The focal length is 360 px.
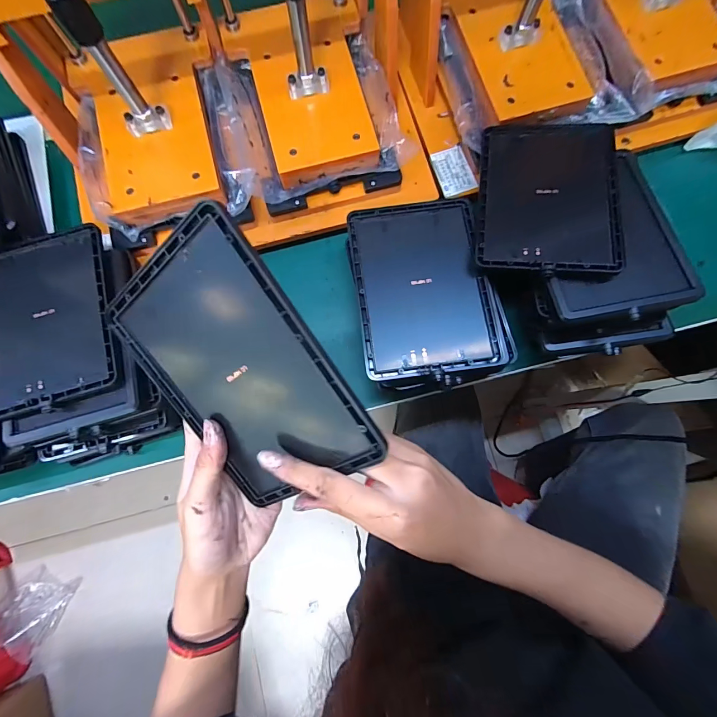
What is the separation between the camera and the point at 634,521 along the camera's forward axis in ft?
1.508

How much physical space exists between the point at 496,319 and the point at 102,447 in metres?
0.378

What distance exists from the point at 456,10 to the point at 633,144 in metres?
0.244

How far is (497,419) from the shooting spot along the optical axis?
3.539 feet

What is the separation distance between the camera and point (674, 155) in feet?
1.379

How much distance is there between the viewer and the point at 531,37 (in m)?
0.363

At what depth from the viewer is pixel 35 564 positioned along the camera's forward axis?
3.428ft

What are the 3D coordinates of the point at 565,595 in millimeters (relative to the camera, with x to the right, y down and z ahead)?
(147, 168, 252)

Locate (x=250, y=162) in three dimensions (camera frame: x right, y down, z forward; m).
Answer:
(-0.107, -0.195, 0.352)

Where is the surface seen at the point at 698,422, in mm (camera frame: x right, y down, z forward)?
(844, 159, 882)

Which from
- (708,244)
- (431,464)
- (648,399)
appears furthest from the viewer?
(648,399)

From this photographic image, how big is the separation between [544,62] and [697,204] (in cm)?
25.0

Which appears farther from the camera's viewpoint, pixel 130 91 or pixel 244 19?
pixel 244 19

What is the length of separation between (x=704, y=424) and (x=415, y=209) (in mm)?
996

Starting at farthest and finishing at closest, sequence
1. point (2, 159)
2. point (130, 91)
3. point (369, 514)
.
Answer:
point (2, 159) > point (130, 91) > point (369, 514)

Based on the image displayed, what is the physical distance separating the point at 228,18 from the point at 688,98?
0.496 metres

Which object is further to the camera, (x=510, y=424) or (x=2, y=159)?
(x=510, y=424)

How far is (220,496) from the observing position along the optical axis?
23.8 centimetres

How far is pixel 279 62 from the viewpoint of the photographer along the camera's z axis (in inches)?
14.25

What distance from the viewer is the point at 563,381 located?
43.24 inches

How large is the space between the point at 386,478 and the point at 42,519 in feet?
4.623

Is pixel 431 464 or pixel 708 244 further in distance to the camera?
pixel 708 244

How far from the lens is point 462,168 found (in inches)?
15.40
